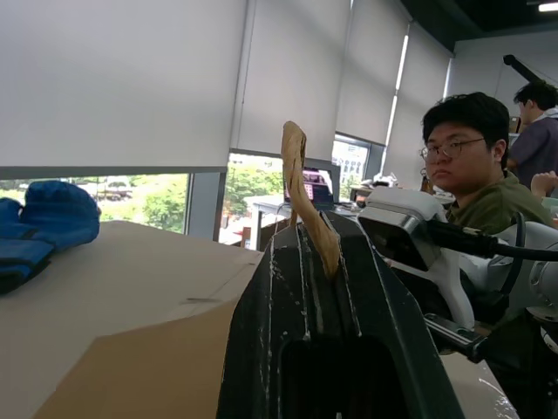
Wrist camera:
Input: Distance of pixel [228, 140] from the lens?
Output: Around 143.2 cm
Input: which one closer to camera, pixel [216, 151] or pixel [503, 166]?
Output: Pixel [503, 166]
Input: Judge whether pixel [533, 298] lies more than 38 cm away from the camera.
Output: No
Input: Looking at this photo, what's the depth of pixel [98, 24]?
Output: Around 86.8 cm
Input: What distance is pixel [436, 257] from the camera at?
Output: Around 20.2 cm
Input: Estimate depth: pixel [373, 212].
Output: Around 20.3 cm
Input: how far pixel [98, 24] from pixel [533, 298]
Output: Around 104.3 cm
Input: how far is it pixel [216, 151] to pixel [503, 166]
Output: Around 97.0 cm
